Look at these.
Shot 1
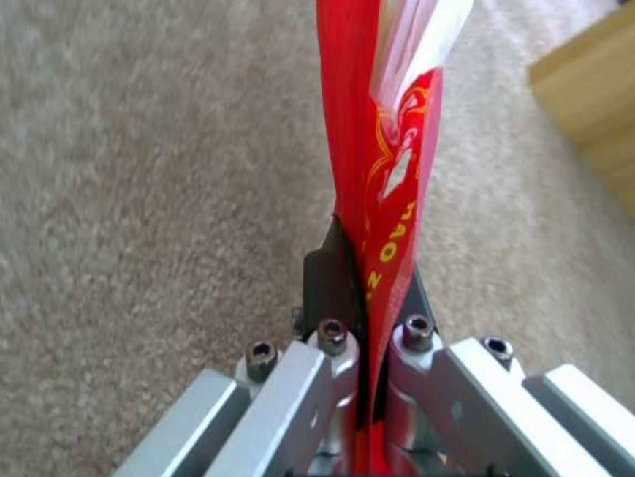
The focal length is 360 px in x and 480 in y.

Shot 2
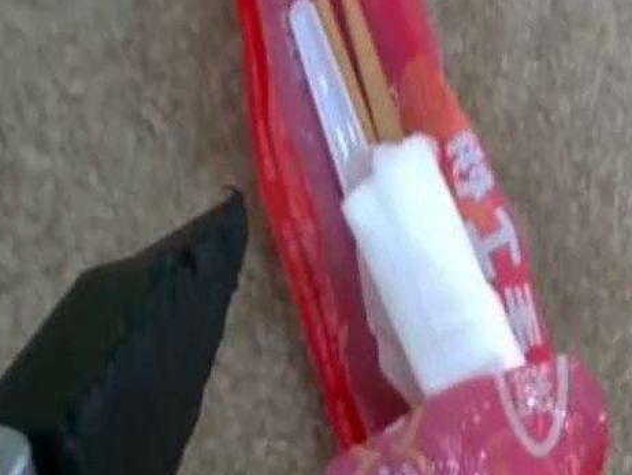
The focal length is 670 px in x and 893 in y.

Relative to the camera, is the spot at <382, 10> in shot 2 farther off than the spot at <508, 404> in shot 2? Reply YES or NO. YES.
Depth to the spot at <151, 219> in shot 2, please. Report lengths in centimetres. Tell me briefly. About 16.8 centimetres from the camera.
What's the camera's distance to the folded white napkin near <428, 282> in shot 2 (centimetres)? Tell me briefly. It's about 15.2 centimetres away.
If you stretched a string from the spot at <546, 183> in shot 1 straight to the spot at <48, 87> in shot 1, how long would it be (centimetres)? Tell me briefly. 46.1 centimetres
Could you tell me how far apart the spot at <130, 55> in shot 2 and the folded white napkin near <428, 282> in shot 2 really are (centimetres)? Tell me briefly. Looks like 8.3 centimetres.
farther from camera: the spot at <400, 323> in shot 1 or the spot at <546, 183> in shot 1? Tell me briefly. The spot at <546, 183> in shot 1 lies farther out.
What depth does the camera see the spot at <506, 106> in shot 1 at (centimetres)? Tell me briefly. Depth: 38.5 centimetres.
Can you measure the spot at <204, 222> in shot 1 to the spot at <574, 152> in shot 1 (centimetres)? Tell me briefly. Straight line: 53.6 centimetres.
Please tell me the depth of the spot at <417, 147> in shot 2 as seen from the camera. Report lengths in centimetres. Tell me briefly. The depth is 15.7 centimetres.
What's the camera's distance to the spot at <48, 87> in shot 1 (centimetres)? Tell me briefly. It's roughly 14.0 centimetres from the lens.
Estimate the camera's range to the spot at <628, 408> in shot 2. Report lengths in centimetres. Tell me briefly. The depth is 20.5 centimetres.
